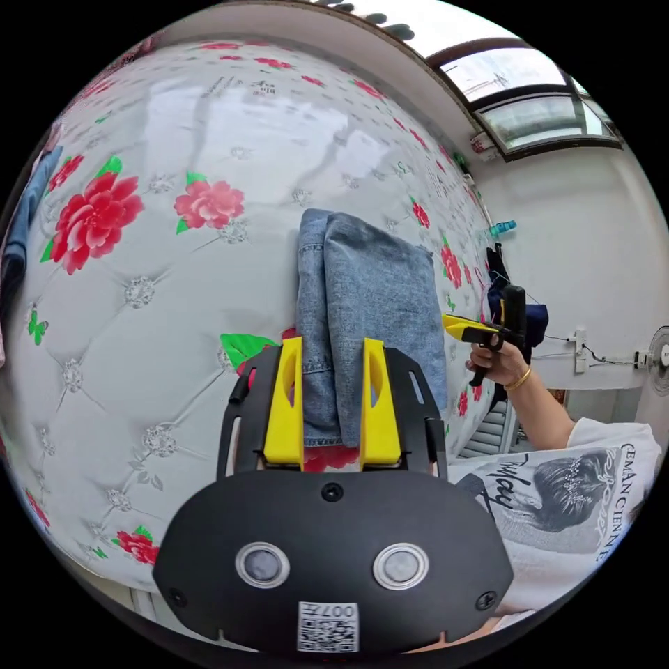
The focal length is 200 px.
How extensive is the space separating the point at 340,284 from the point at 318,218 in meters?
0.096

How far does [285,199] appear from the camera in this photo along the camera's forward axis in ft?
0.732

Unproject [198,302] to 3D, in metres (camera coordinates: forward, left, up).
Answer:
(0.164, 0.138, 0.036)

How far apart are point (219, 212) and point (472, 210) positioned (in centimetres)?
142.0

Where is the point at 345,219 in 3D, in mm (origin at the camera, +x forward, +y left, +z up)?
(201, -9, 137)

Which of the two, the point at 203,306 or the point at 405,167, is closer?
the point at 203,306

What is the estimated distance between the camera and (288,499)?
0.043 metres

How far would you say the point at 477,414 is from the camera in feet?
1.986

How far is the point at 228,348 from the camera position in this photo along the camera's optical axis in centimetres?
17.9

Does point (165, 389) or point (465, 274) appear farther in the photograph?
point (465, 274)

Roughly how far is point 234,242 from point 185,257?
56mm

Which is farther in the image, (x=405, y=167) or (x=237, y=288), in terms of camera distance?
(x=405, y=167)

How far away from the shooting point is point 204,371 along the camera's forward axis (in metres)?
0.164

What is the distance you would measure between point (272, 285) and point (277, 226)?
0.081 meters

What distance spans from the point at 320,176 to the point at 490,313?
941 mm

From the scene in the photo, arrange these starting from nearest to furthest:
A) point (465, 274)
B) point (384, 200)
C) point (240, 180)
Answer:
point (240, 180)
point (384, 200)
point (465, 274)

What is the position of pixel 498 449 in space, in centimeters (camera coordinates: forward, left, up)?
(118.7, -139.7, -95.4)

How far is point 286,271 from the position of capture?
220 mm

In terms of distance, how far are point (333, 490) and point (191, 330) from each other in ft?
0.613

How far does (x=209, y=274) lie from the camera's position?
17.1cm

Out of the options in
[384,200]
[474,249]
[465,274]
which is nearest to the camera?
[384,200]

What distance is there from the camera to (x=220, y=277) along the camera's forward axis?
178mm

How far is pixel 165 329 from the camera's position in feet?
0.472
